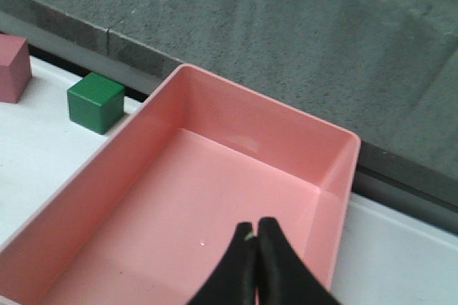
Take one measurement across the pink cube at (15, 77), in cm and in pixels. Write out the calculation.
Physical span ≈ 8.2 cm
Edge pixels: (15, 36), (15, 102)
Apparent span = 102 - 36 = 66 px
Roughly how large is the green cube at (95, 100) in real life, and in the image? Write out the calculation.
Physical span ≈ 6.7 cm
Edge pixels: (83, 126), (106, 78)
Apparent span = √((106 - 83)² + (126 - 78)²) = 53 px
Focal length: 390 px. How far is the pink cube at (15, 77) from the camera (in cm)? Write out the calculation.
Depth = focal length · physical span / apparent span = 390 · 8.2 / 66 = 48.5 cm
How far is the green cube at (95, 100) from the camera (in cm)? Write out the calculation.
Depth = focal length · physical span / apparent span = 390 · 6.7 / 53 = 49.3 cm
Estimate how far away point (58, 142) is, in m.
0.480
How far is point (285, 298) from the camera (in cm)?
7.4
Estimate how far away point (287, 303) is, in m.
0.072
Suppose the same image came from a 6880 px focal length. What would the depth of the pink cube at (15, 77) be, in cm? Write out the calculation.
Depth = focal length · physical span / apparent span = 6880 · 8.2 / 66 = 854.8 cm
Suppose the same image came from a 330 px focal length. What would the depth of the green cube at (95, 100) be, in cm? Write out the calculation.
Depth = focal length · physical span / apparent span = 330 · 6.7 / 53 = 41.7 cm
